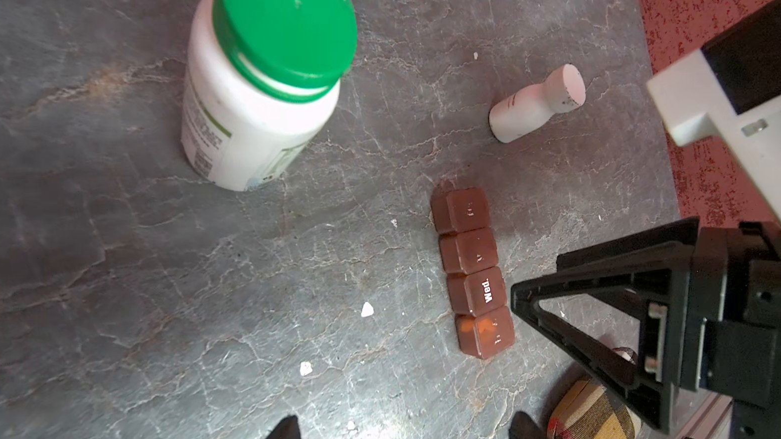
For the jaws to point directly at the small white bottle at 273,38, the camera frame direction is up.
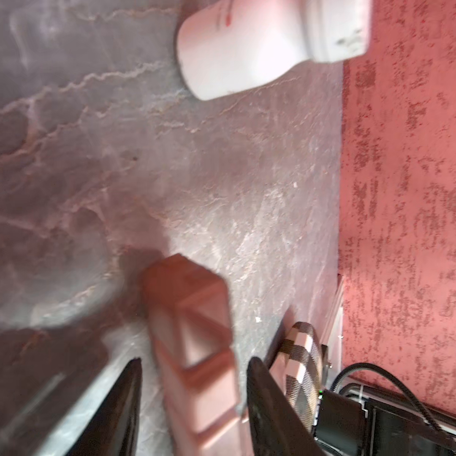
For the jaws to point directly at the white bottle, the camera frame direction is up.
